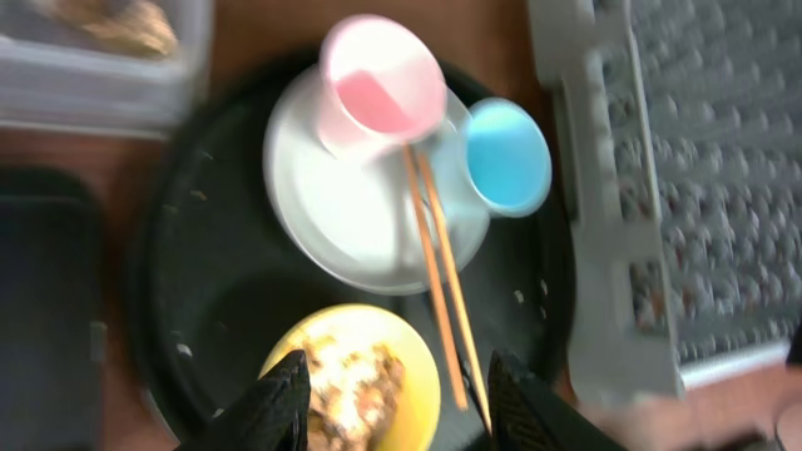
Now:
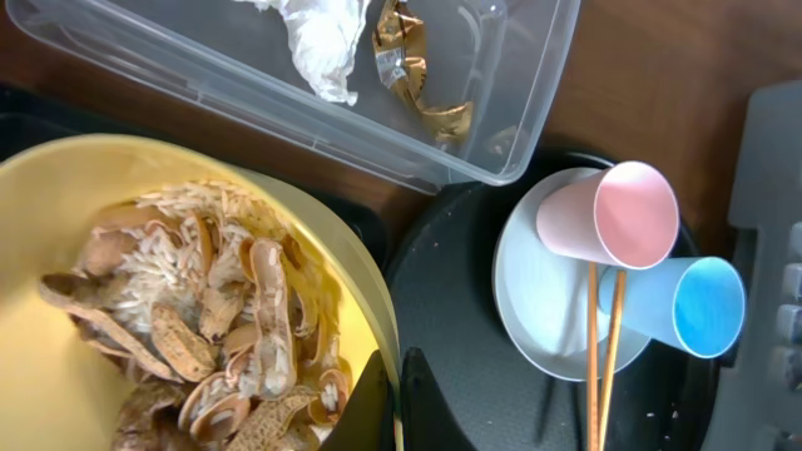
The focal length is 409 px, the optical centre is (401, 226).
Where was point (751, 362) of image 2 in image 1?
[590, 208]
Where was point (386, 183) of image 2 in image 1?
[108, 139]
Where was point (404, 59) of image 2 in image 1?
out of view
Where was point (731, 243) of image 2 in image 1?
[547, 102]
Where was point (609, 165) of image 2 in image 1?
hidden
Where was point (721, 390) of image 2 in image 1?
[575, 245]
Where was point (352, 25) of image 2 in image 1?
out of view
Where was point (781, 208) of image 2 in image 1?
[573, 49]
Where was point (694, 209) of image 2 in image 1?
[501, 78]
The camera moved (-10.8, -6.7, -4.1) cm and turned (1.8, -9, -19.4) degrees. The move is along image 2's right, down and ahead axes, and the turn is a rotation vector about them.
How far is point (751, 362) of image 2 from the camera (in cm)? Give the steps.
In image 1: (590, 208)
Lens distortion: small
Corrected for the turn = (590, 208) rotated by (-1.8, 9, 19.4) degrees = (666, 301)
Parallax in x = 666 - 751 = -85 px
Pixels from centre = 666 - 401 = 265 px
Depth = (focal length * move right - pixels from centre * move ahead) / parallax = (409 * (-10.8) - 265 * (-4.1)) / (-85) = (-4417.2 - (-1086.5)) / (-85) = -3330.7 / (-85) = 39.2 cm
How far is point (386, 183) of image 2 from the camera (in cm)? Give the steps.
In image 1: (108, 139)
Lens distortion: small
Corrected for the turn = (108, 139) rotated by (-1.8, 9, 19.4) degrees = (235, 85)
Parallax in x = 235 - 386 = -151 px
Pixels from centre = 235 - 401 = -166 px
Depth = (focal length * move right - pixels from centre * move ahead) / parallax = (409 * (-10.8) - (-166) * (-4.1)) / (-151) = (-4417.2 - 680.6) / (-151) = -5097.8 / (-151) = 33.8 cm
